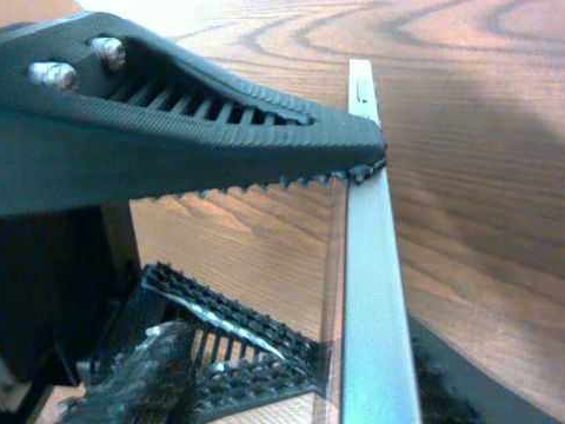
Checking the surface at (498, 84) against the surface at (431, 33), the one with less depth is the surface at (498, 84).
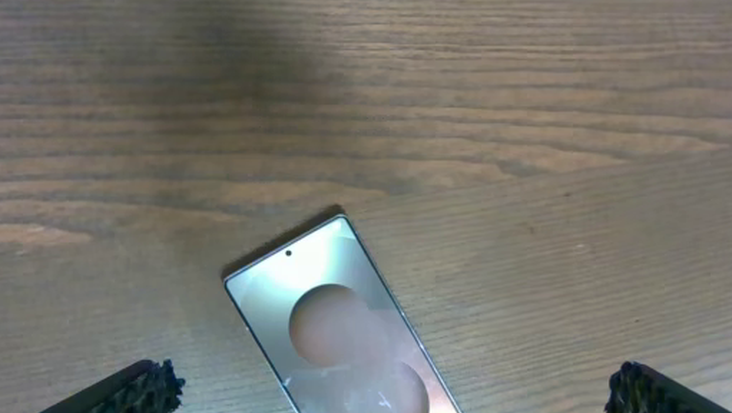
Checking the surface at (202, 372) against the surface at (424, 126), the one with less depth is the surface at (202, 372).
